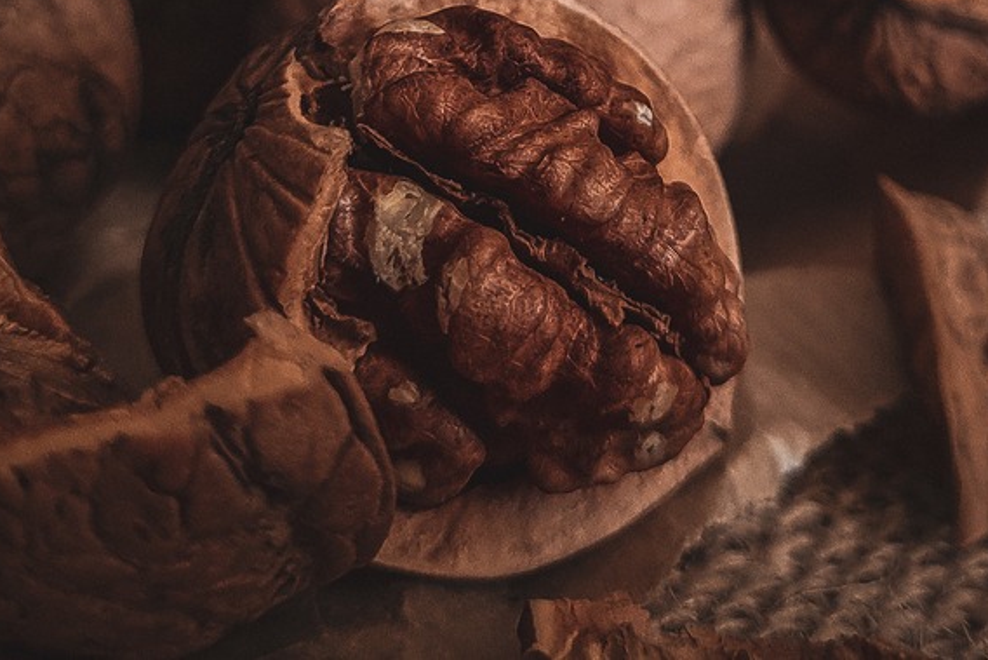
What width must the gripper clear to close on the walnut shell at (294, 209)?
(a) 3.7 centimeters (b) 12.0 centimeters (c) 2.0 centimeters (d) 6.6 centimeters
(a)
How far should the jaws open to grab the whole walnut at (467, 237)?
(a) 3.5 centimeters (b) 1.4 centimeters (c) 2.2 centimeters
(a)
